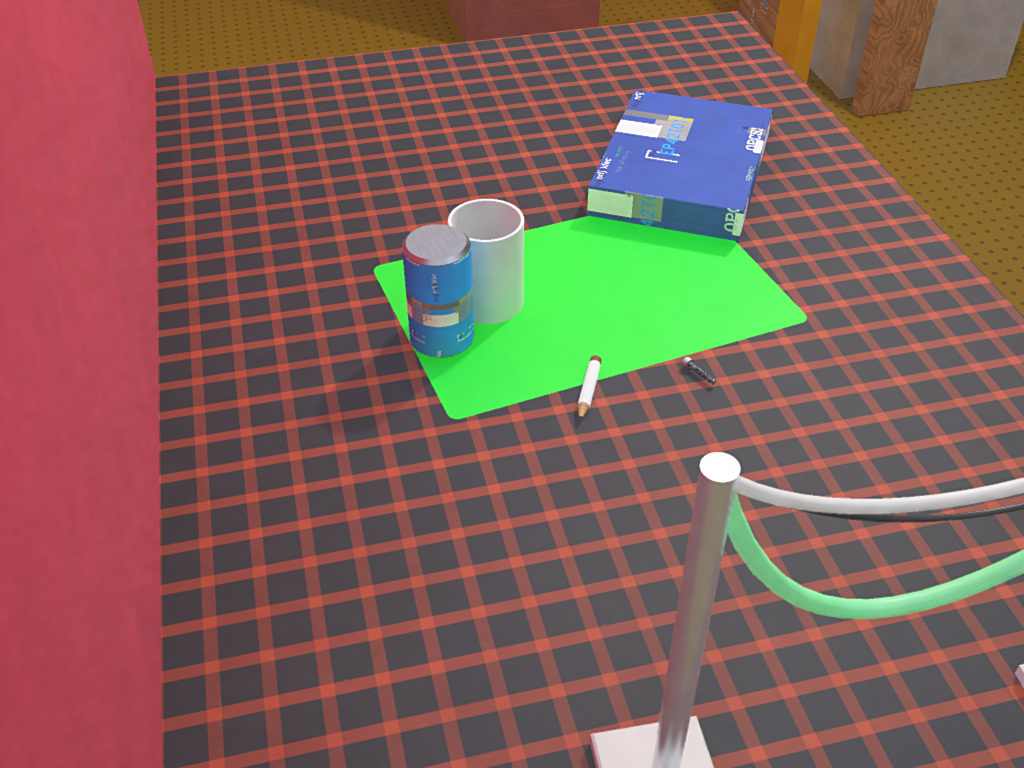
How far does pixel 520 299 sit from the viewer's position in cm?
115.0

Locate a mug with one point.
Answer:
(494, 257)

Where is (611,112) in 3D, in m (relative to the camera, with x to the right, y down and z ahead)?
(0.134, -0.365, 1.472)

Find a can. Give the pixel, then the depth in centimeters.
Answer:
[439,290], 104.1 centimeters

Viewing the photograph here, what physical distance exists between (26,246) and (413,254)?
43.3 cm

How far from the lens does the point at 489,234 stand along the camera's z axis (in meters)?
1.156

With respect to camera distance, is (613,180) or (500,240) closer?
(500,240)

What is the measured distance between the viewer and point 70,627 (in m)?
0.596

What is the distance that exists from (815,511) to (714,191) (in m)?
0.742

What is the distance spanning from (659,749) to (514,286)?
54.5 cm

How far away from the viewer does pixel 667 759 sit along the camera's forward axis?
0.710 m

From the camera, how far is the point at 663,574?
2.965 ft

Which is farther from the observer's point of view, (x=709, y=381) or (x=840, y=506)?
(x=709, y=381)

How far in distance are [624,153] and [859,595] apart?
0.635 meters

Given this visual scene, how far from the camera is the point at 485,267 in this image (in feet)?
3.591

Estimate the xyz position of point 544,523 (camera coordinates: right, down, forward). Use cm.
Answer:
(2.8, 12.0, 94.4)

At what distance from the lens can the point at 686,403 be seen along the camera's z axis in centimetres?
105.4

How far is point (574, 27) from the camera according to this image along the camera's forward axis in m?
3.206

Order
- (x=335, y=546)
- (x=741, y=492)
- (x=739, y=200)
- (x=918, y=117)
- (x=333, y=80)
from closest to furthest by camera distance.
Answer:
(x=741, y=492)
(x=335, y=546)
(x=739, y=200)
(x=333, y=80)
(x=918, y=117)
